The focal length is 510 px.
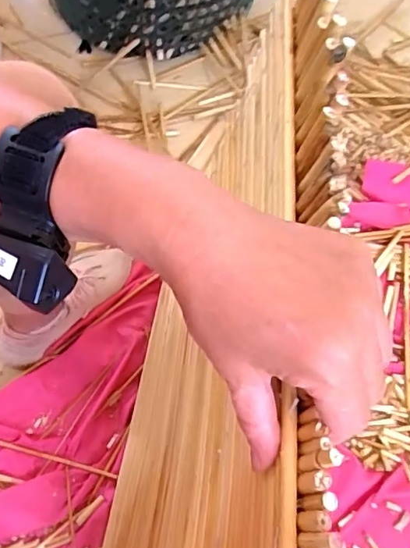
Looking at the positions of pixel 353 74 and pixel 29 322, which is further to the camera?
pixel 353 74

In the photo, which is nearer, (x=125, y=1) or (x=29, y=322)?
(x=29, y=322)

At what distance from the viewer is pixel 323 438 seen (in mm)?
241

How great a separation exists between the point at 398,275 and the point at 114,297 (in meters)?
0.441

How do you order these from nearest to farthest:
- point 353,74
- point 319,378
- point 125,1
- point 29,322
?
point 319,378, point 29,322, point 125,1, point 353,74

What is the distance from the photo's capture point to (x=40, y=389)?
677 mm

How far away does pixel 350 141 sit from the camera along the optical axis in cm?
95.1

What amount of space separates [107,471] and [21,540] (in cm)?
14.3

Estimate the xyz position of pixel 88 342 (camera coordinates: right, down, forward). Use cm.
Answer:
(-17.4, 10.4, 71.7)

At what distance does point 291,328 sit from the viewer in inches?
8.41

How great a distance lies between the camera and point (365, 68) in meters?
1.039

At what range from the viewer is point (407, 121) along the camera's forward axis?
992mm

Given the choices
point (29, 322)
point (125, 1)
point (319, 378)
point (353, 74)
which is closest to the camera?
point (319, 378)

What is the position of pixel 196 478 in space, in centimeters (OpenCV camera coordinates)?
(-0.9, 15.5, 36.9)

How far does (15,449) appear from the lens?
643mm

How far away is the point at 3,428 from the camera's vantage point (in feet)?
2.123

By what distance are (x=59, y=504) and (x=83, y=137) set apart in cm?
53.6

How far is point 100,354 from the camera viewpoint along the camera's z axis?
2.335 feet

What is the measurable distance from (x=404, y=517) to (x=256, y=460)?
1.840 ft

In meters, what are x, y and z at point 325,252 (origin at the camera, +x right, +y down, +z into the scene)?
(0.049, -0.007, 0.237)

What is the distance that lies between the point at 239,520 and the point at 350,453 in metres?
0.495

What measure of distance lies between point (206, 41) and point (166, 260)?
850mm
